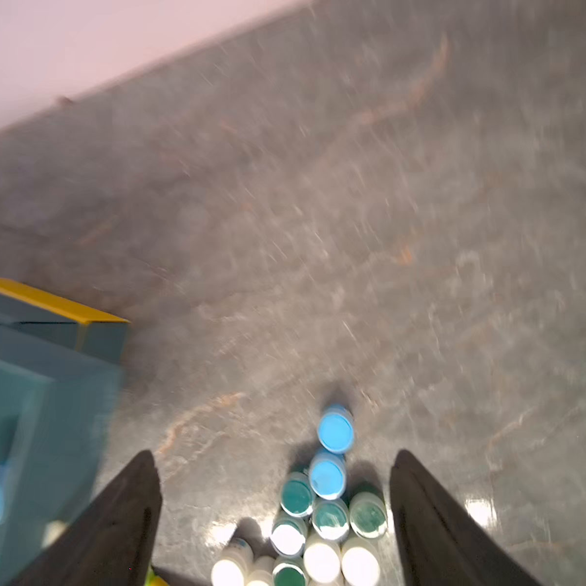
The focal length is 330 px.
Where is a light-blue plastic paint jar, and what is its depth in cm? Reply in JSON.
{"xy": [328, 465], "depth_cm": 30.7}
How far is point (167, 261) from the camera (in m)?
0.404
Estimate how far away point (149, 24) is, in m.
0.386
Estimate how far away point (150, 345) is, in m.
0.397
